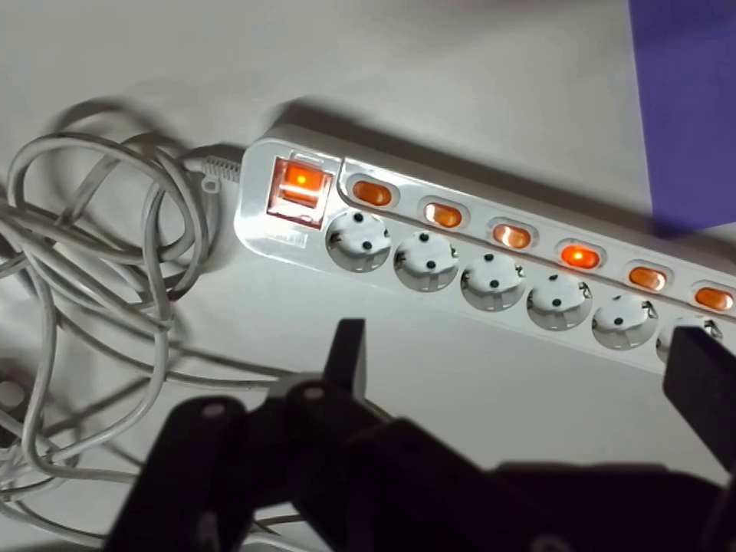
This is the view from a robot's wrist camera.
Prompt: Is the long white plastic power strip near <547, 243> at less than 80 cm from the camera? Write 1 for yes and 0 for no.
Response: 1

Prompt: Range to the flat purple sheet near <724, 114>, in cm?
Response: approx. 30.5 cm

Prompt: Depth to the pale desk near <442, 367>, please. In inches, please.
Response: approx. 16.2 in

